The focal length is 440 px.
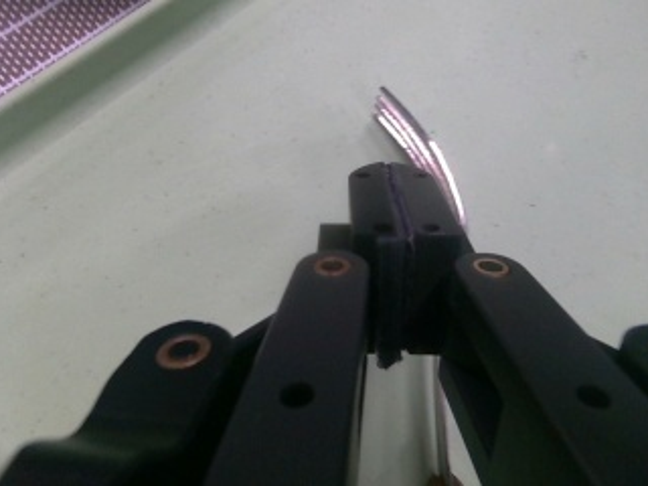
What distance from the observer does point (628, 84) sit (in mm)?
149

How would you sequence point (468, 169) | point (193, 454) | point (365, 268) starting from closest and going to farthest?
point (193, 454)
point (365, 268)
point (468, 169)

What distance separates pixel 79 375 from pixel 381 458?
0.08m

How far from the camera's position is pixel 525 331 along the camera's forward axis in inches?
2.44

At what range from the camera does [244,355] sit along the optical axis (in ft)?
0.22

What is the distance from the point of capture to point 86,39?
0.408 ft

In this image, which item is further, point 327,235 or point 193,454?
point 327,235

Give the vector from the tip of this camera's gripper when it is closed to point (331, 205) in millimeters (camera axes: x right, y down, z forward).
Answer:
(-11, -6, 19)

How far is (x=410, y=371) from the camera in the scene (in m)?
0.12

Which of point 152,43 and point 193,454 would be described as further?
point 152,43

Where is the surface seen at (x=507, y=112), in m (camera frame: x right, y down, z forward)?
(0.060, -0.043, 0.140)

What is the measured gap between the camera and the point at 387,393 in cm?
12.1

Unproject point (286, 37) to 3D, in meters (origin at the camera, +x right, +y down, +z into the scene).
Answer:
(-0.011, -0.061, 0.131)

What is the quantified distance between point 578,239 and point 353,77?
89 mm

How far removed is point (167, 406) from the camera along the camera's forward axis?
0.06m

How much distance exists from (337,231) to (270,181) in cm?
4.0

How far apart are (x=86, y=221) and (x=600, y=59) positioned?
17.3 cm

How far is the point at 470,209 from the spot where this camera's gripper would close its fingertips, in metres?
0.04

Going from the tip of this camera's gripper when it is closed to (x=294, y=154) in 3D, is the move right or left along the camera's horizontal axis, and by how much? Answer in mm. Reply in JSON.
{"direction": "left", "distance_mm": 21}

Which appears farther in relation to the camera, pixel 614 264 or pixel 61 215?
pixel 614 264

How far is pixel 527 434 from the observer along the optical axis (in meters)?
0.05

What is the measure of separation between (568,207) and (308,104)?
0.09 metres

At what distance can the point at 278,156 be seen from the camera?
12.6 cm

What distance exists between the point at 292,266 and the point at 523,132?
0.09m

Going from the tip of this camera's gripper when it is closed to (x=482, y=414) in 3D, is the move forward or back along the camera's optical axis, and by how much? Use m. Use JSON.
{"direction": "back", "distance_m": 0.034}

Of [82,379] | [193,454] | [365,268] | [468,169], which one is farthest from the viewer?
[468,169]

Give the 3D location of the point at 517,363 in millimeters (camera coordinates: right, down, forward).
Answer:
(26, 16, 57)
